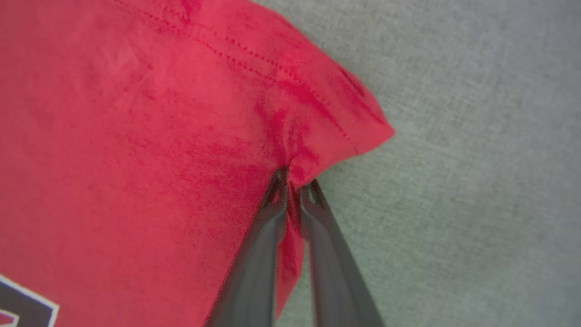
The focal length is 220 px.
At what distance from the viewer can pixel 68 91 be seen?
0.091 meters

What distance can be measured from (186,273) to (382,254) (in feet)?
0.304

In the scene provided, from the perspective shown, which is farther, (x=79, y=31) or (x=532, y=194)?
(x=532, y=194)

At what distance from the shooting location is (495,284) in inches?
4.55

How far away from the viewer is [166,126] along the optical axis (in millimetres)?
94

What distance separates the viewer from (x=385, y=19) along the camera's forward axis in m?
0.091

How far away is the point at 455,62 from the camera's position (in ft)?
0.312

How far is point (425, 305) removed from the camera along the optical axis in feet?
0.375

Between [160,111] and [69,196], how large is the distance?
0.188 ft

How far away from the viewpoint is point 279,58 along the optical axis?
0.291 ft

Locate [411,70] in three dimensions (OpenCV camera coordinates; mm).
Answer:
(52, -38, 94)

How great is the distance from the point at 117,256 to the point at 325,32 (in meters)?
0.133

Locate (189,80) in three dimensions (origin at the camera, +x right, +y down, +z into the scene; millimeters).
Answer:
(-41, -33, 91)

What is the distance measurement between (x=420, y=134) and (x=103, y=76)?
138 mm

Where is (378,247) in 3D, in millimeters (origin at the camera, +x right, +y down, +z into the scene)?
(43, 42, 105)

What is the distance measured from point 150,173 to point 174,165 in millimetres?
11

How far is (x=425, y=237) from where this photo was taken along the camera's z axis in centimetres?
10.6

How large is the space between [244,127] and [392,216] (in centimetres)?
7.8

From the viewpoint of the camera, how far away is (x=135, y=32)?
89 mm
